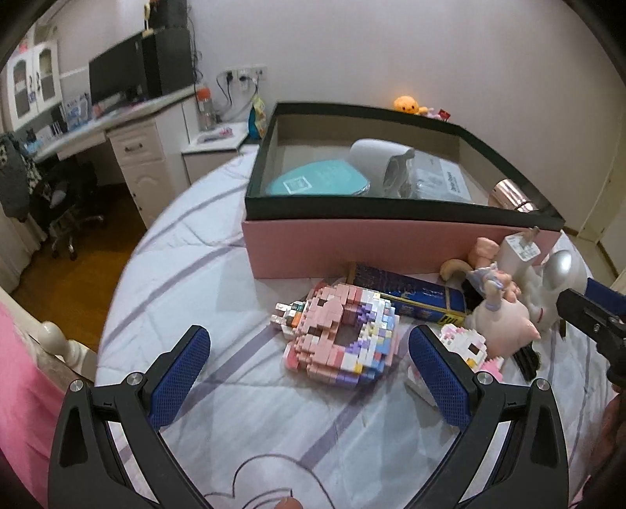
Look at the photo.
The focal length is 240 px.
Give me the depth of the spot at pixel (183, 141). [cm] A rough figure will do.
99cm
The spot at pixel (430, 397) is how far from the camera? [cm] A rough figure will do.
9cm
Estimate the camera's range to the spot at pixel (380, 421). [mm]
92mm
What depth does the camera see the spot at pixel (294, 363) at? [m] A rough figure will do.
0.11m
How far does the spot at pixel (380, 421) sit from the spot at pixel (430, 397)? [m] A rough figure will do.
0.03m
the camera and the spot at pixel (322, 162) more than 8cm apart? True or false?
True
